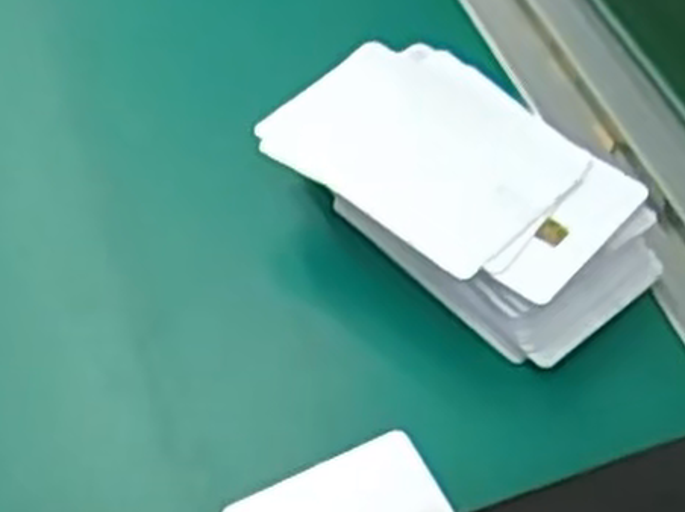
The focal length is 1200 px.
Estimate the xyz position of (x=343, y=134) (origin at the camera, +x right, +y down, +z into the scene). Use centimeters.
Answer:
(0.0, -3.7, 36.4)

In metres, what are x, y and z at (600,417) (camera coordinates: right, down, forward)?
(0.075, 0.047, 0.345)

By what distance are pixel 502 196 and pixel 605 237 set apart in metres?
0.031

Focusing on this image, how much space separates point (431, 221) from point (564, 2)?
159 millimetres

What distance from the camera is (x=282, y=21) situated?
601 millimetres

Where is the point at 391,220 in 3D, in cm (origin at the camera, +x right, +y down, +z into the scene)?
(1.4, -1.0, 33.5)

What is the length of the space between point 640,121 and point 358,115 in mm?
110

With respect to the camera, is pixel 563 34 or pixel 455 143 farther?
pixel 563 34

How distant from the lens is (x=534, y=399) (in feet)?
1.148

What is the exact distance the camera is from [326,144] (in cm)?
36.1

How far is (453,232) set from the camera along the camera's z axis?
13.06 inches

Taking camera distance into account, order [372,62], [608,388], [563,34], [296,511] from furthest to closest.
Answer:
[563,34] > [372,62] > [608,388] > [296,511]

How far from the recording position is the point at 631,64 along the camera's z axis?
0.430m

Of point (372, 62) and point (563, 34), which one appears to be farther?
point (563, 34)

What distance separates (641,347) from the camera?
1.155ft

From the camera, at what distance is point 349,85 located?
378mm

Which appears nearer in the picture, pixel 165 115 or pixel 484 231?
pixel 484 231

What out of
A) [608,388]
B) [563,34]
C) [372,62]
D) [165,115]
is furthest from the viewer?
[165,115]

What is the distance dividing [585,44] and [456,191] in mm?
130

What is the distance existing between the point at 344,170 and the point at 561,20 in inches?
5.64

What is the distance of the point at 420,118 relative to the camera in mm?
363

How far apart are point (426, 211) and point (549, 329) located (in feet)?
0.157

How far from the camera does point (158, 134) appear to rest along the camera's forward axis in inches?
26.50
